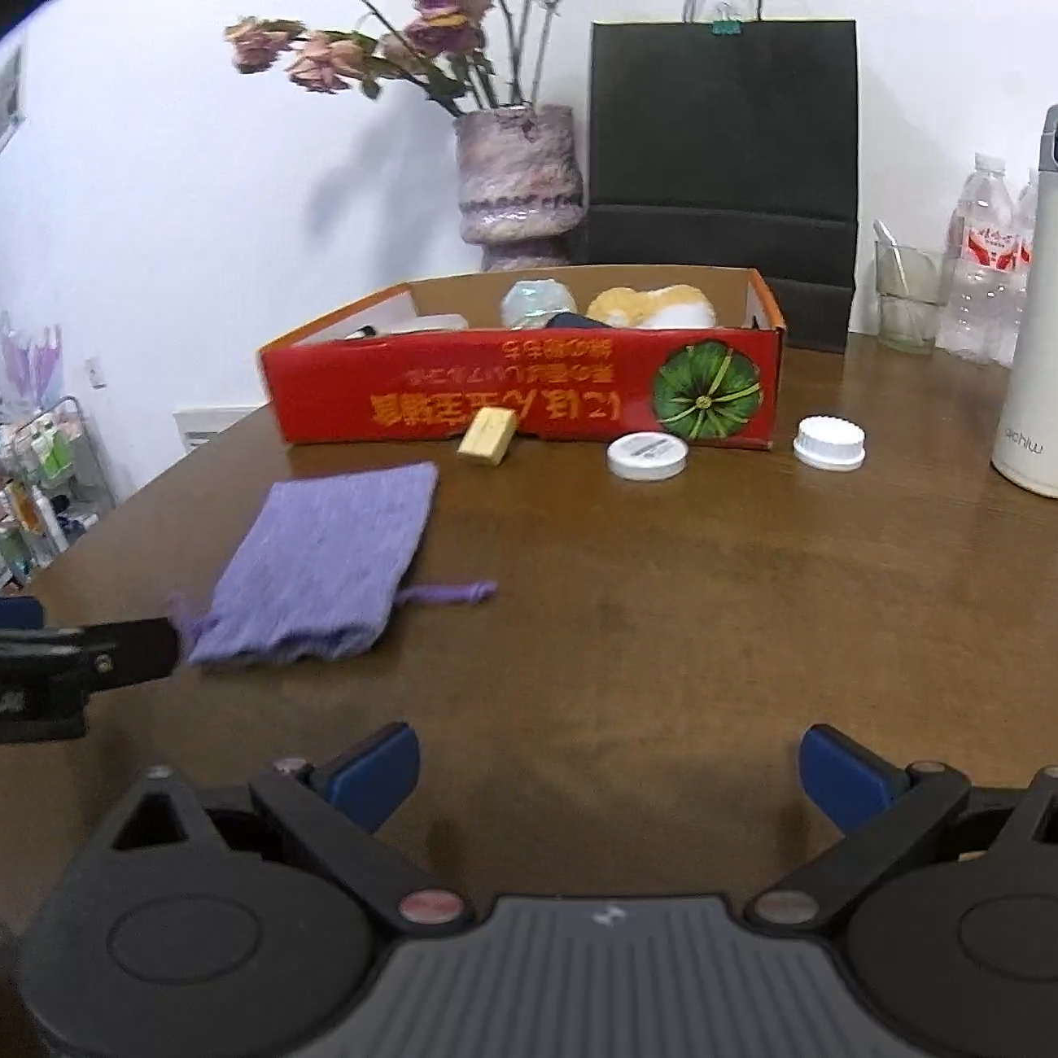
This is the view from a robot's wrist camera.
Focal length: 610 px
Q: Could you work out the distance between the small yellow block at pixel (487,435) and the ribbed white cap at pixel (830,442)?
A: 0.183 m
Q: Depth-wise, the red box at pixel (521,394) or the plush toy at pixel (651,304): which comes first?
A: The red box
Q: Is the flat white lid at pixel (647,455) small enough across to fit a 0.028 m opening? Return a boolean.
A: False
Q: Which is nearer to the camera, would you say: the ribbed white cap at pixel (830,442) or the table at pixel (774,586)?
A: The table
